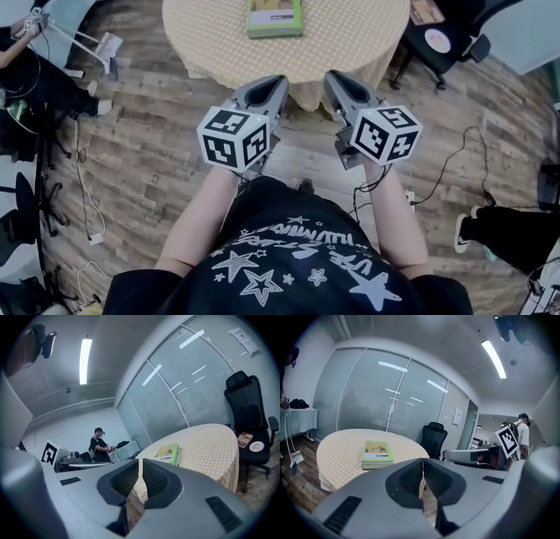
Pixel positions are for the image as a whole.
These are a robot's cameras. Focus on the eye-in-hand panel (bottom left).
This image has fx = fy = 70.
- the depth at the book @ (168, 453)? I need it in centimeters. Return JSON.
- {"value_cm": 39.8}
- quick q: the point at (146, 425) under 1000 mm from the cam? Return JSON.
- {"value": false}
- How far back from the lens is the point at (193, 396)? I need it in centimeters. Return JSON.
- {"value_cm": 83.2}
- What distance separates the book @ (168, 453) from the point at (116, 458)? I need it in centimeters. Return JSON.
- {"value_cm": 200.8}
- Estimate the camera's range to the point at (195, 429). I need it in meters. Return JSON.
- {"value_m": 0.672}
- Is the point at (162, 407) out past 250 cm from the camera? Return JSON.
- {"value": false}
